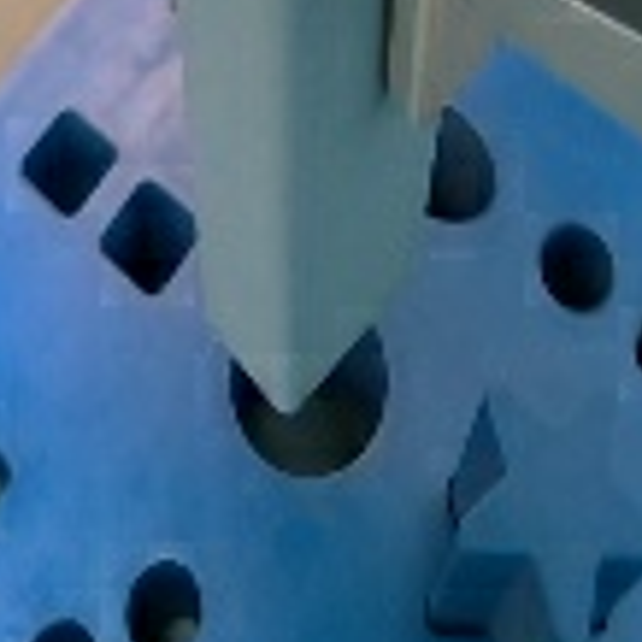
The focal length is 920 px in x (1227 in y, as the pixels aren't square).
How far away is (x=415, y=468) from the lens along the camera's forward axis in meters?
0.248

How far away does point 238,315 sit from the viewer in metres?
0.177

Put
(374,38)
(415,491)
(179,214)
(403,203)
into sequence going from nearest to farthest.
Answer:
(374,38), (403,203), (415,491), (179,214)

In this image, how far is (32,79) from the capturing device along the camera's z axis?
28.3 centimetres

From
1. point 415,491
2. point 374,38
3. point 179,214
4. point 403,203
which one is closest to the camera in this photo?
point 374,38

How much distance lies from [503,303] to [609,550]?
0.272 ft

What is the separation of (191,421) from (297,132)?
0.411 feet

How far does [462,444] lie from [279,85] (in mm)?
140

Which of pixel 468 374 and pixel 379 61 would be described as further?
pixel 468 374

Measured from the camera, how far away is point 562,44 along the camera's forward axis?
14.07 inches

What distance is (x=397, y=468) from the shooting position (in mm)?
247

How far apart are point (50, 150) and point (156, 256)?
0.041 meters

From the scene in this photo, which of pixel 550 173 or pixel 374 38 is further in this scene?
pixel 550 173

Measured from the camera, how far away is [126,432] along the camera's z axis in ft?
0.812

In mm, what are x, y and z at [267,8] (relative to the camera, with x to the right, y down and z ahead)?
(-7, -31, 118)

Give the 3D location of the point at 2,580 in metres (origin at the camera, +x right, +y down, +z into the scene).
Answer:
(-0.079, 0.047, 0.234)

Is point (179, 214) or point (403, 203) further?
point (179, 214)

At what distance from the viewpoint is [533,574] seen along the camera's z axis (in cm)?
19.3

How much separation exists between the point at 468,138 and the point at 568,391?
0.069 meters

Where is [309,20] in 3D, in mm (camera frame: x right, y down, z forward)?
(-2, -30, 121)

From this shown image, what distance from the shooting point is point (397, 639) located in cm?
23.4

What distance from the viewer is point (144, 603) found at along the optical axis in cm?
24.4

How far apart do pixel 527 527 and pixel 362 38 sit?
94 mm
